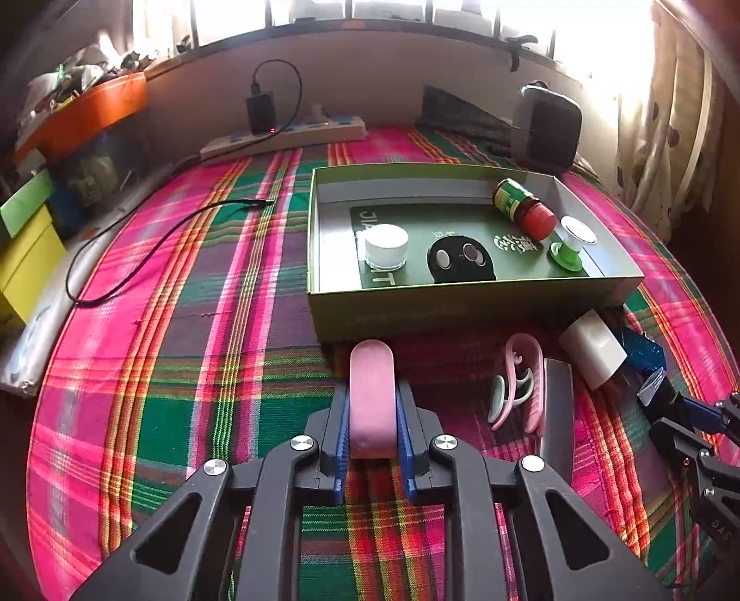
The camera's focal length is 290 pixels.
Input: A list sorted from nearest to farthest from the camera puts the power strip before the white cap at [386, 242]. Is that order correct or wrong?
Output: wrong
Input: If the image is covered over from the top downward, is the white cap at [386, 242] hidden before the power strip?
Output: no
